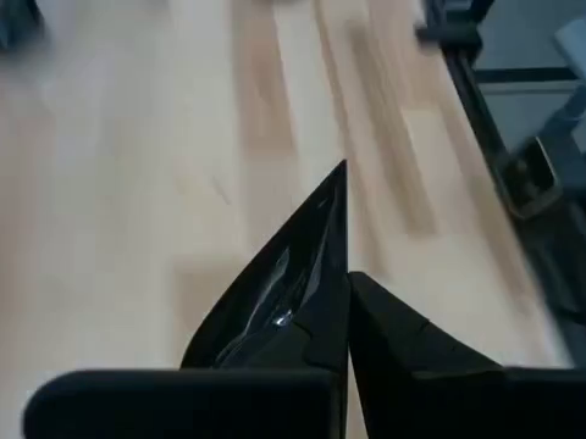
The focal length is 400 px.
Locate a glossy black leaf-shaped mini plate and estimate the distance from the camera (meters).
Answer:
(280,287), 0.125 meters

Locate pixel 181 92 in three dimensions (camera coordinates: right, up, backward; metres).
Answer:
(-0.084, 0.097, -0.304)

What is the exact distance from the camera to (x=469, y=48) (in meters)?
0.342

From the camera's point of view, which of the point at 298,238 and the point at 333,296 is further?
the point at 298,238

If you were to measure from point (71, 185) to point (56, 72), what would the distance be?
103 mm

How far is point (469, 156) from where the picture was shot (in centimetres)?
29.5

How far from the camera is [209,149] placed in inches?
11.17

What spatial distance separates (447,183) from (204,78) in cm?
20.2

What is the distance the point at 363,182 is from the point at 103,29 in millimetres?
245

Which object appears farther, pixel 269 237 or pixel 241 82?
pixel 241 82

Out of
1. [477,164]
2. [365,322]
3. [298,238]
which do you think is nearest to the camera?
[365,322]

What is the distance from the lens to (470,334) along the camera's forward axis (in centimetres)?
23.6

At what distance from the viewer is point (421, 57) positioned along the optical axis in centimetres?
33.7

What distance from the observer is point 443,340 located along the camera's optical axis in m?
0.066

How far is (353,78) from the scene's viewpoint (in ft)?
1.055

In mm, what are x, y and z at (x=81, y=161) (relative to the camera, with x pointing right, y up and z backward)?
(-143, 39, -273)

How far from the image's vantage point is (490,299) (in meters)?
0.247

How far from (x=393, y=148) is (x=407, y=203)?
46 millimetres
